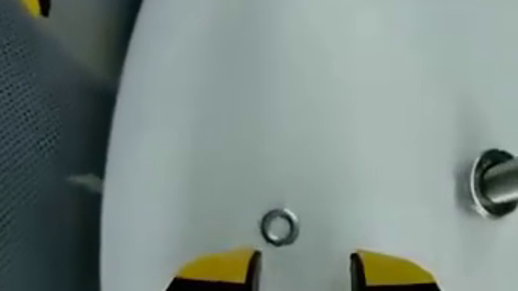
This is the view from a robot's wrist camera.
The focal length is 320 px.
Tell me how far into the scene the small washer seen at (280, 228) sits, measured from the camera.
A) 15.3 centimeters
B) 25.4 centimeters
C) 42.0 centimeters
A)
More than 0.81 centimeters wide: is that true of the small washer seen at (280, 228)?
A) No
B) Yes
B)
